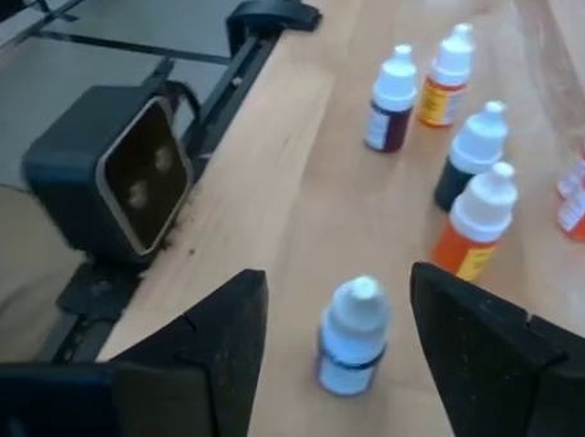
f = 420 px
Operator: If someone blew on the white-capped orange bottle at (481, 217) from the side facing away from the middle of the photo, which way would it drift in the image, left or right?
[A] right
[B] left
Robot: B
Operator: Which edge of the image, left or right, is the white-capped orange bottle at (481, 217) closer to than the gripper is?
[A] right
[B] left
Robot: A
